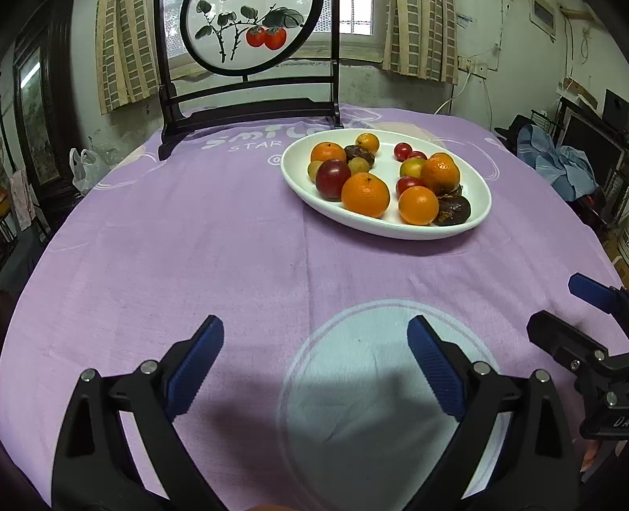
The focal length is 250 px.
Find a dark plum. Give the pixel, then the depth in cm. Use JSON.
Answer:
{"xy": [333, 178], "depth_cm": 22.8}

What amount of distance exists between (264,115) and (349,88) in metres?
0.698

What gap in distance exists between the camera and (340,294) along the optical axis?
0.590 ft

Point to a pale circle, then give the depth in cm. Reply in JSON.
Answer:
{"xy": [373, 394], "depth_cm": 12.9}

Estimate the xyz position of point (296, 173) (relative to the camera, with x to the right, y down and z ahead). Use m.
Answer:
(-0.021, -0.094, 0.268)

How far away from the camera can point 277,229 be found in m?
0.228

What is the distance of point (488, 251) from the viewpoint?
0.681 feet

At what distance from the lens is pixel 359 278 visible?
0.621 ft

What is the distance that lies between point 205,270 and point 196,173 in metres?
0.190

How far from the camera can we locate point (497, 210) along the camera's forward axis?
0.823 feet

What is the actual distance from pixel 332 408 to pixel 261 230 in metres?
0.164

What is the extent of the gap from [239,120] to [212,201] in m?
0.263

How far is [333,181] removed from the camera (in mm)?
228

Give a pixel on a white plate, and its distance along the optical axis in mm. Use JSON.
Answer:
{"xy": [479, 196], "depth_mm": 237}

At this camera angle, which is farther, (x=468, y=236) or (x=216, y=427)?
(x=468, y=236)

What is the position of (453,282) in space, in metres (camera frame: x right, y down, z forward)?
(0.119, 0.023, 0.185)

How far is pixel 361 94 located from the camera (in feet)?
2.962

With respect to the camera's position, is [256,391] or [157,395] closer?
[157,395]

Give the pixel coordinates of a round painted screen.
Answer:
(251, 32)

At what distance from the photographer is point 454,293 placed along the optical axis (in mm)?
177

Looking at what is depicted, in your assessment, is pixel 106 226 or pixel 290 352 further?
pixel 106 226
